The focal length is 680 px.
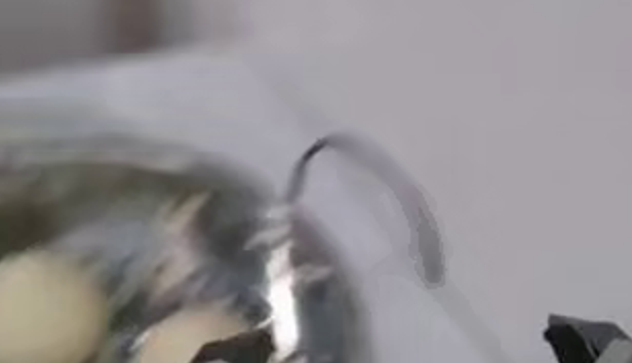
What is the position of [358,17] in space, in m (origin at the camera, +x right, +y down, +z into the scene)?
(0.042, -0.158, 0.653)

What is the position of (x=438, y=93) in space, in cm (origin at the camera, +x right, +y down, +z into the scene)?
(10.3, -7.4, 56.2)

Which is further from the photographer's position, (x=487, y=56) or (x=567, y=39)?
(x=487, y=56)

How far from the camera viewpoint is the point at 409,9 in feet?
1.881

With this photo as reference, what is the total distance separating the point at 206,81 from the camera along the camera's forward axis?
33.18 inches

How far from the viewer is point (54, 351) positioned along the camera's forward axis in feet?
1.276

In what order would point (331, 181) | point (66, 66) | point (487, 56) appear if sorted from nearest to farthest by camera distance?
1. point (487, 56)
2. point (331, 181)
3. point (66, 66)

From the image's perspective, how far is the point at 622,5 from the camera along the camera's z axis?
385mm

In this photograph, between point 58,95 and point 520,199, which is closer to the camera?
point 520,199

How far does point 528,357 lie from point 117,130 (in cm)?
48.5

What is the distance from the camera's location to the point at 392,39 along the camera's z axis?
60.6 cm

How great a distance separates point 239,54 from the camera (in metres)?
0.901

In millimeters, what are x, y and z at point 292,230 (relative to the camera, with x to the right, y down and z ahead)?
(-13, 28, 393)

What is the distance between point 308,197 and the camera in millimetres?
712

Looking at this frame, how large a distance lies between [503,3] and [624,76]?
0.112m

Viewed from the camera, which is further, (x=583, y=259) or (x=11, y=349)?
(x=583, y=259)

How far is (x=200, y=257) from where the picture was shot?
436mm

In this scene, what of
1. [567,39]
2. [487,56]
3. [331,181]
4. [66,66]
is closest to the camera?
[567,39]

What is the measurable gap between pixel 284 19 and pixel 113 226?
40.5 cm

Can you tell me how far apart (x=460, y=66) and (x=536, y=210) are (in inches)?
5.08

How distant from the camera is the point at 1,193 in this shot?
1.413 ft

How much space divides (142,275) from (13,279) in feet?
0.248

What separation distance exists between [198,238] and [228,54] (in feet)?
1.655
